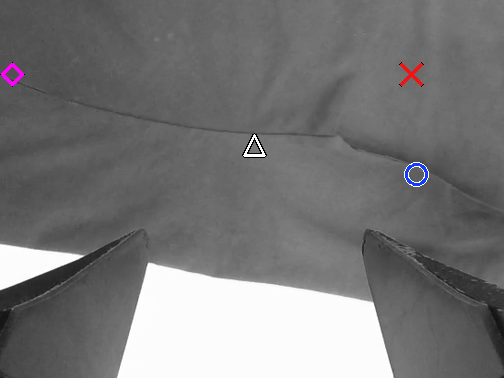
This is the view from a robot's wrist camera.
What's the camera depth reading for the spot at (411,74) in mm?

Roughly 270mm.

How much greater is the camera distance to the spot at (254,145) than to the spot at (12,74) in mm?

Roughly 44mm.

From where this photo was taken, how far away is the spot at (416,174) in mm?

Roughly 280mm.

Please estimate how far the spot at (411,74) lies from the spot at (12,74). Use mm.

Roughly 254mm.

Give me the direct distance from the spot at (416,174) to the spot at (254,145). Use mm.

Roughly 136mm.

